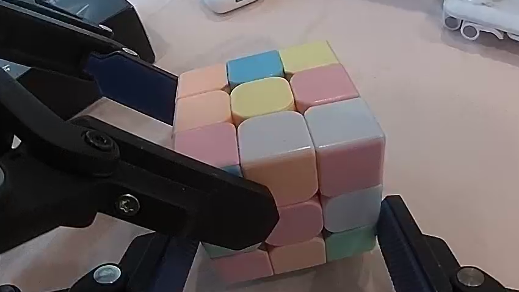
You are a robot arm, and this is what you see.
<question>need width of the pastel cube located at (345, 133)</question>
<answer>Close to 1.7 centimeters.</answer>
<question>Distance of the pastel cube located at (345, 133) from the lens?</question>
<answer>The pastel cube located at (345, 133) sits about 9.3 centimeters away.</answer>
